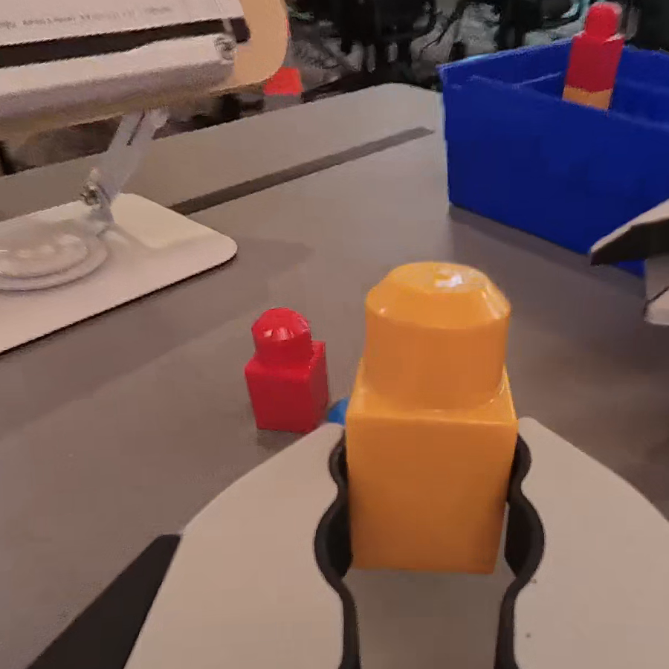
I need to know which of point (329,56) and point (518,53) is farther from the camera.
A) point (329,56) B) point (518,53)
A)
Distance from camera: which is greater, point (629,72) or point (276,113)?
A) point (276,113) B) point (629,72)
A)
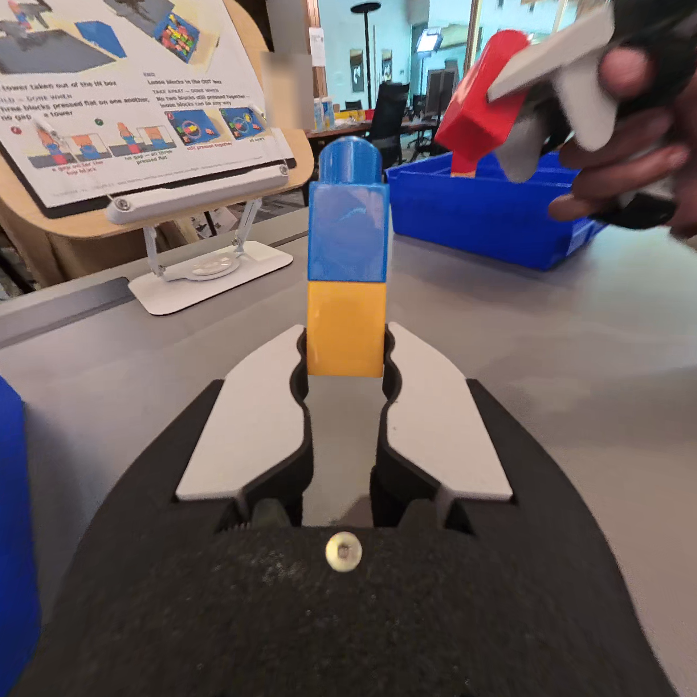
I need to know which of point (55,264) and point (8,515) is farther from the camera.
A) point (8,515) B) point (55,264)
B)
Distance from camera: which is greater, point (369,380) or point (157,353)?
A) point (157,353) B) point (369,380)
A)
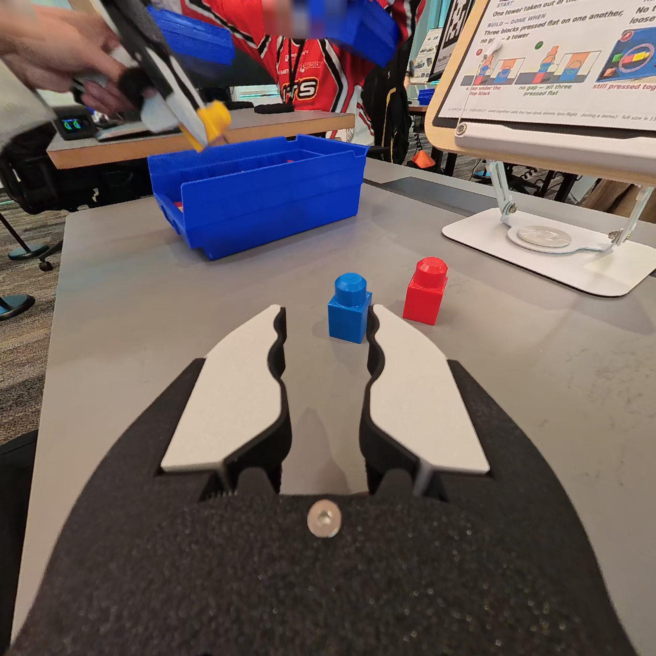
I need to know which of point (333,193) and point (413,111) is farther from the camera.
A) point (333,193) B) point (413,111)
B)
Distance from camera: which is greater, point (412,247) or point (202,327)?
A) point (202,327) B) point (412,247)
B)
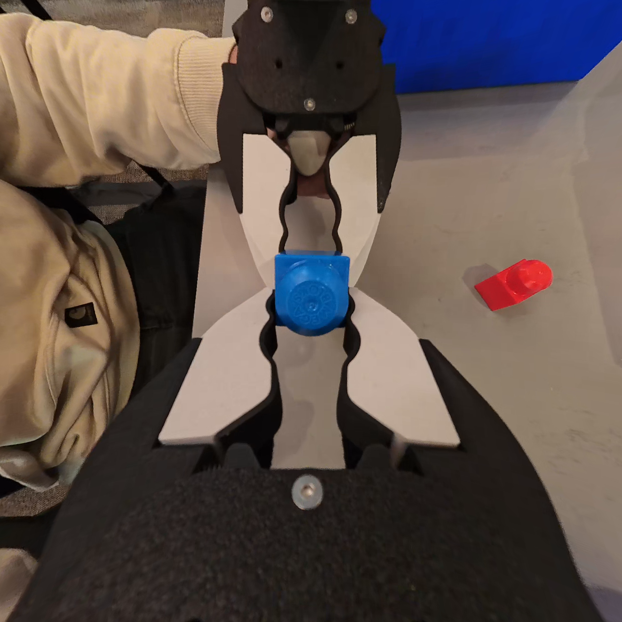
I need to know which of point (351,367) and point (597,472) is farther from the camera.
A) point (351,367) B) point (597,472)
B)
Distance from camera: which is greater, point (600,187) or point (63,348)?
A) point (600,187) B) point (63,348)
B)
